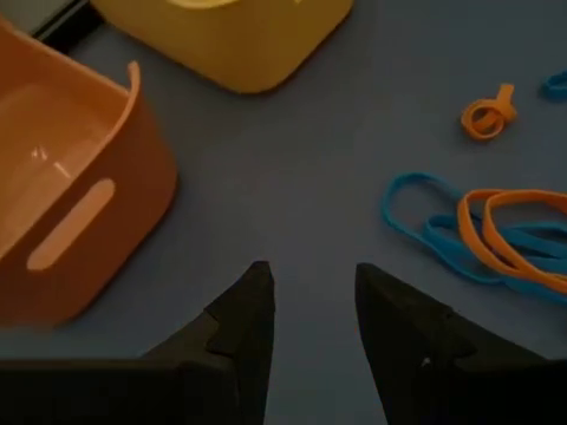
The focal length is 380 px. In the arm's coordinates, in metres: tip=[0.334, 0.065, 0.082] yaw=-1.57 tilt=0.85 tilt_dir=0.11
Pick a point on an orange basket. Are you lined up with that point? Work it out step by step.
Orange basket: at (7, 202)
Going straight down, the gripper lands at: (325, 336)
Offset right in the picture: about -0.200 m
Offset up in the picture: about 0.088 m
Picture right, in the arm's axes = (cos(yaw), sin(yaw)) = (cos(-1.57), sin(-1.57)) = (0.001, -1.000)
Picture up, in the arm's axes = (-sin(yaw), cos(yaw)) = (1.000, 0.001)
Move = offset right * picture right + offset up * picture up = -0.200 * (0.001, -1.000) + 0.088 * (1.000, 0.001) = (0.088, 0.200) m
Target = tip + move = (0.334, 0.065) + (0.088, 0.200) = (0.422, 0.265) m
Length of the move = sqrt(0.088^2 + 0.200^2) = 0.219 m
Lined up (within 0.02 m)? 0.219 >= 0.02, so no
